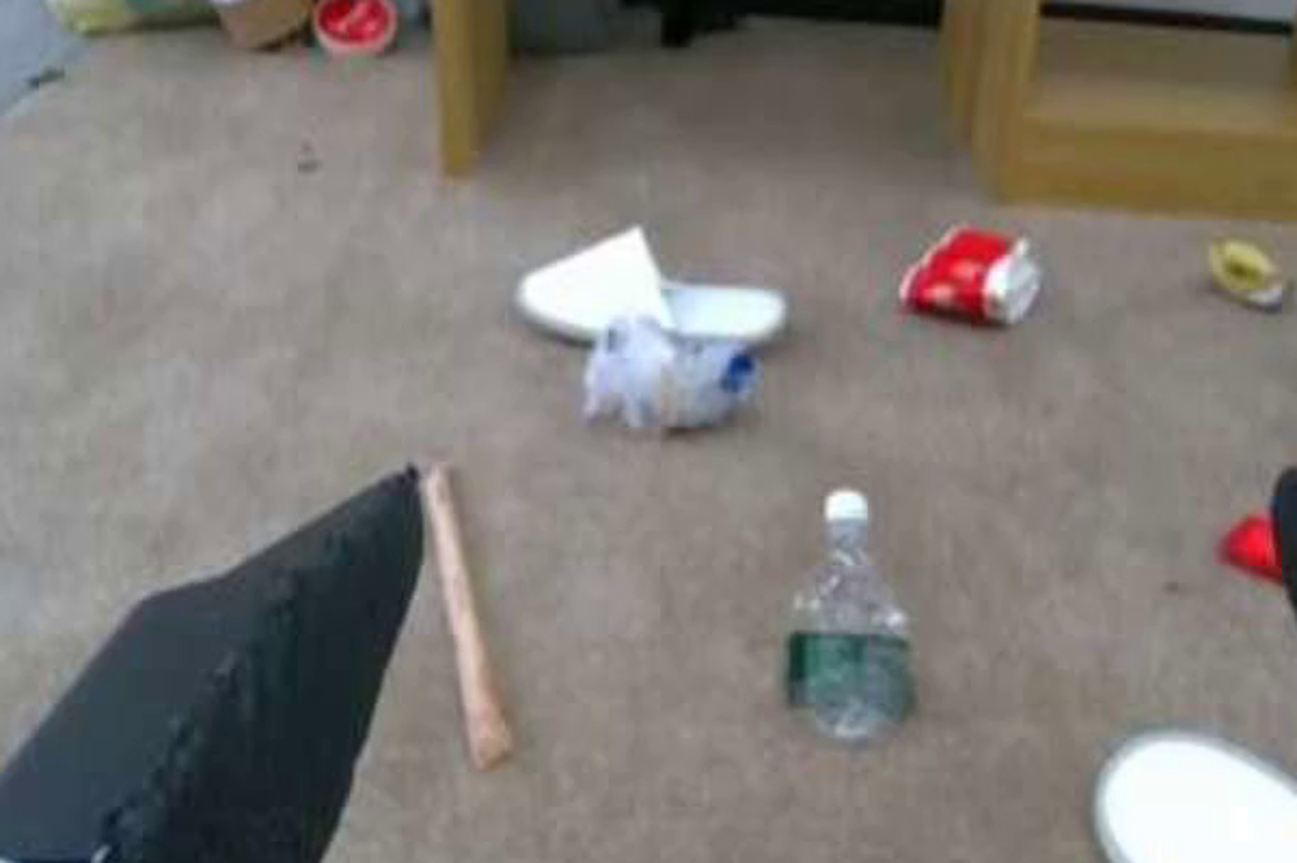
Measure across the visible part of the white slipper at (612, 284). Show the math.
Real size ≈ 22.8 cm
Edges: (521, 282), (752, 288)
Apparent size = √((752 − 521)² + (288 − 282)²) = 231 px
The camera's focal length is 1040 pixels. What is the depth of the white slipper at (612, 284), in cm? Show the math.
Distance from the camera = focal length × real size ÷ apparent size = 1040 × 22.8 ÷ 231 = 102.6 cm
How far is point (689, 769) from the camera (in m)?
0.66
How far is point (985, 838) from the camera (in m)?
0.64
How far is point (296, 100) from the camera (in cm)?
138.4
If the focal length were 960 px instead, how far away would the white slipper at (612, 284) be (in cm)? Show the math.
Distance from the camera = focal length × real size ÷ apparent size = 960 × 22.8 ÷ 231 = 94.8 cm
